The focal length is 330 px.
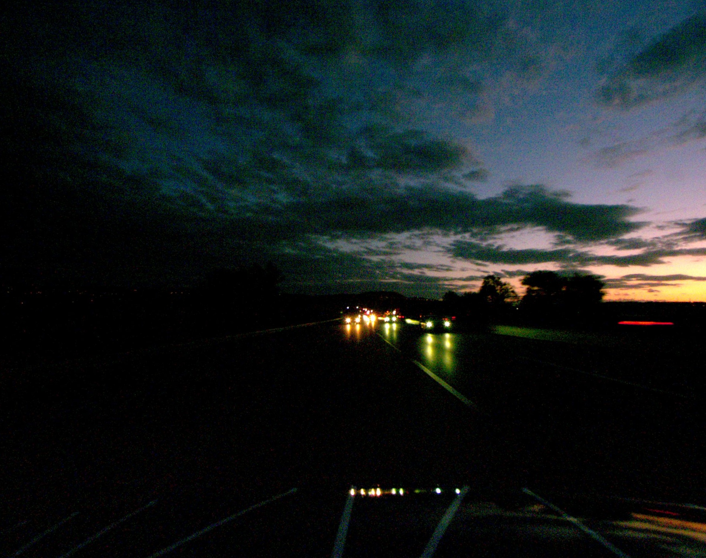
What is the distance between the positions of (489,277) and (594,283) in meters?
32.0

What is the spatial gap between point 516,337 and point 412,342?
6.59 m

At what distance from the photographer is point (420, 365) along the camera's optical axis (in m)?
10.3

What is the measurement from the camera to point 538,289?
189 ft

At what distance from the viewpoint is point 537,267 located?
194ft

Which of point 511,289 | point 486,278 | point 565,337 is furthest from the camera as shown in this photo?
point 486,278

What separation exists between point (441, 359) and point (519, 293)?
2748 inches

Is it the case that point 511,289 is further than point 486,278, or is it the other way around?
point 486,278

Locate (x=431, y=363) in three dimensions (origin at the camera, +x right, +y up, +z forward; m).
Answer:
(2.65, -2.83, 10.87)

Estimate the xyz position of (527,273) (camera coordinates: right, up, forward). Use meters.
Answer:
(31.25, 0.69, 59.95)

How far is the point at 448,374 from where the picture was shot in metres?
8.77

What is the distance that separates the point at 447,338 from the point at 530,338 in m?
4.89

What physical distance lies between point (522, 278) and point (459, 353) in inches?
2131

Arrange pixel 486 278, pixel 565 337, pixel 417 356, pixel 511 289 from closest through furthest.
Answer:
pixel 417 356 → pixel 565 337 → pixel 511 289 → pixel 486 278

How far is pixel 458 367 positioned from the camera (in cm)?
992

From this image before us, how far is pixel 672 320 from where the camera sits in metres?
19.6

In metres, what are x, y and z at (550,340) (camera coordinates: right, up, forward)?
(10.00, -3.16, 16.53)

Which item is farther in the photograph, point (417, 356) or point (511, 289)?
point (511, 289)

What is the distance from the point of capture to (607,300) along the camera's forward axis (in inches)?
1823

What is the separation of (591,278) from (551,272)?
10162 millimetres

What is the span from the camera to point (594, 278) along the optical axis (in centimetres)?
4665

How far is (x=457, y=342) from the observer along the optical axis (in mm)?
18000
